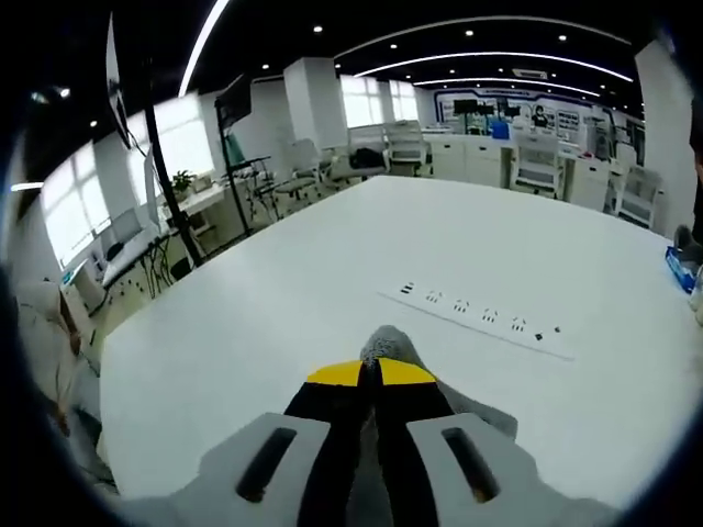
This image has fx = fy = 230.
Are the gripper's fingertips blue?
No, they are yellow.
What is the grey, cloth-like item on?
The white table.
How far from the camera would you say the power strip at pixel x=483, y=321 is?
26.0 centimetres
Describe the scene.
A gripper with yellow-tipped fingers is held over a large white table with a grey cloth-like item near its tips and a white socket strip set in the surface. Behind it is an office with desks, chairs, monitors and bright windows. The dark ceiling has curved strip lights.
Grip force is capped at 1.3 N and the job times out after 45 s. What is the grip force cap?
1.3 N
